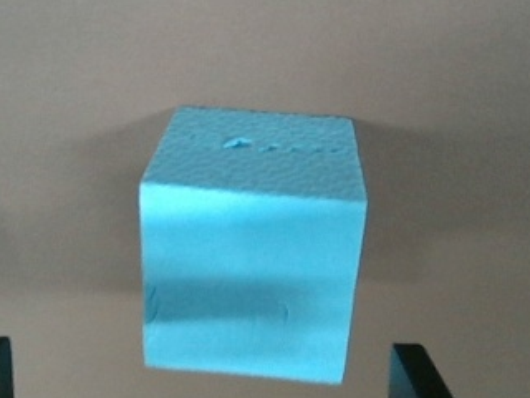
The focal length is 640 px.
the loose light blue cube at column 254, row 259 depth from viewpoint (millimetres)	172
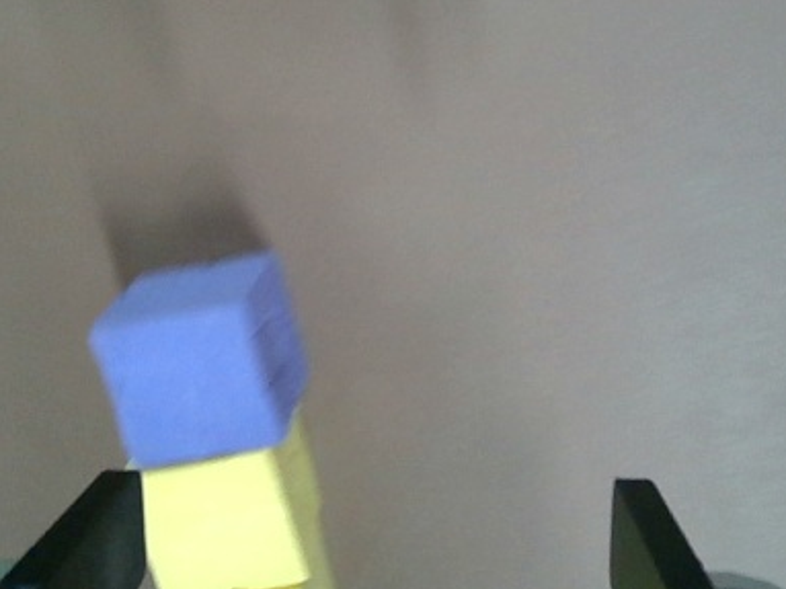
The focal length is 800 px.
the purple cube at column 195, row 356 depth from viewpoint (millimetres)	290
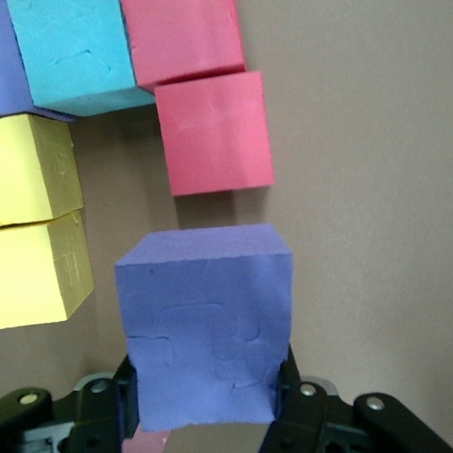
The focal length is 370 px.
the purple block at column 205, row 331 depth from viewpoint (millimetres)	123
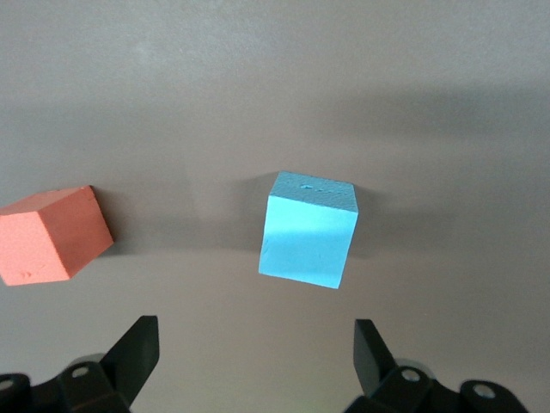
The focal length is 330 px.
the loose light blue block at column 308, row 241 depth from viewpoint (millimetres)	226
